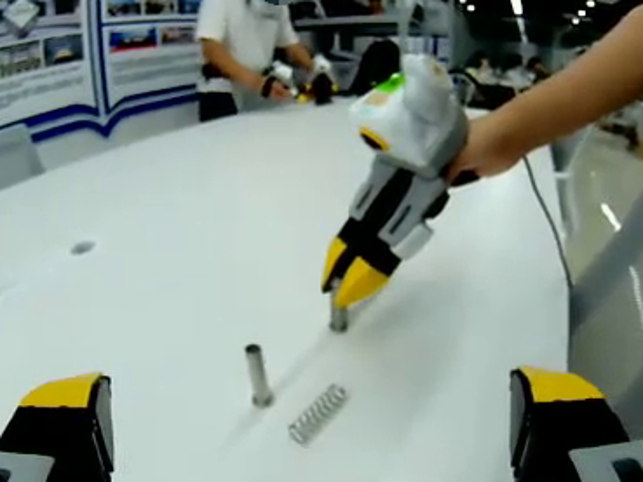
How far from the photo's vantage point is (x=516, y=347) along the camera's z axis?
0.298m

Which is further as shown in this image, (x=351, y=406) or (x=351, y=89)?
(x=351, y=89)

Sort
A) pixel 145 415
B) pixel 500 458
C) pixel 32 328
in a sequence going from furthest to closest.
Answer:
1. pixel 32 328
2. pixel 145 415
3. pixel 500 458

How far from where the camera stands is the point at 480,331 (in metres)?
0.321

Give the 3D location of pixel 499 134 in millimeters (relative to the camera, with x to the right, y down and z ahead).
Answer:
(144, -82, 263)

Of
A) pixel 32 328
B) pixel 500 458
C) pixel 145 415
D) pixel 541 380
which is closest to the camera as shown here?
pixel 541 380

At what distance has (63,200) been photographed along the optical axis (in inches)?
24.68

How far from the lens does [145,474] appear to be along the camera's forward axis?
0.639ft

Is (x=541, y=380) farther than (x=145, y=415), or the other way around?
(x=145, y=415)

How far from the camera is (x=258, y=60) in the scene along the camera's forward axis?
4.581 ft

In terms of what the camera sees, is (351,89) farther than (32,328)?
Yes

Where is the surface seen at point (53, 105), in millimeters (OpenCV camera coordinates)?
(-1550, -751, 1612)

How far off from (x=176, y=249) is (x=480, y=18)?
582.5 cm

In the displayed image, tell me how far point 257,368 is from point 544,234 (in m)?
0.455

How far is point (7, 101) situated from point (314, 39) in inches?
105.29

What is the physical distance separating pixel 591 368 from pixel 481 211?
327 mm

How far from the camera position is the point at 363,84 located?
2259mm

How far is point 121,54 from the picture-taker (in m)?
1.882

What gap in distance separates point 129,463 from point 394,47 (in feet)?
8.114

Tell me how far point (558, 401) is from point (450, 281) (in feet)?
1.072

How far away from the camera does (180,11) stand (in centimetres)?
212.2

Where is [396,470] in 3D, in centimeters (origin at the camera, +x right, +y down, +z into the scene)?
(5.1, 15.4, 20.8)

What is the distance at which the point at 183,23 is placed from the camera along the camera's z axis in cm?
218.6
